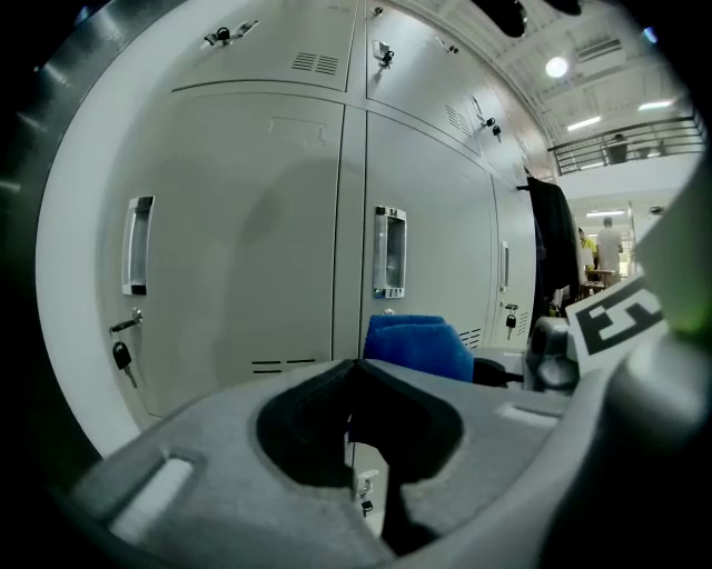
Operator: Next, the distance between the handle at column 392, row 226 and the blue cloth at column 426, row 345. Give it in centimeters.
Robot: approx. 13.8 centimeters
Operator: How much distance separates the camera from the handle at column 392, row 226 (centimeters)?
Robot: approx. 18.9 centimeters
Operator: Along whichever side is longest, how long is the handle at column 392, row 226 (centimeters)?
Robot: approx. 10.5 centimeters
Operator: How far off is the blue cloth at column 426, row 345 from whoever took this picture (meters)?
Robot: approx. 0.105 meters
